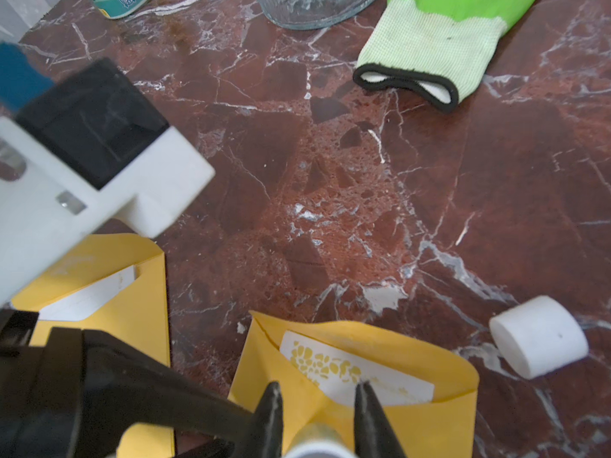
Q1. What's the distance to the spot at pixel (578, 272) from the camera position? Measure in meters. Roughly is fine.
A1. 0.13 meters.

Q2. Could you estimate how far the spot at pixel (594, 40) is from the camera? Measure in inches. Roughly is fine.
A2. Looks like 7 inches.

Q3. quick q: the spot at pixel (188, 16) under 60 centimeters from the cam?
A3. Yes.

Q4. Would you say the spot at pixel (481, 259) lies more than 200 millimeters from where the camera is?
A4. No.

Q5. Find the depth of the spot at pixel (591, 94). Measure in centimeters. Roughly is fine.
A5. Its depth is about 16 centimeters.

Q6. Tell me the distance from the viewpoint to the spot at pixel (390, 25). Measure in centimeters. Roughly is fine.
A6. 20 centimeters, roughly.

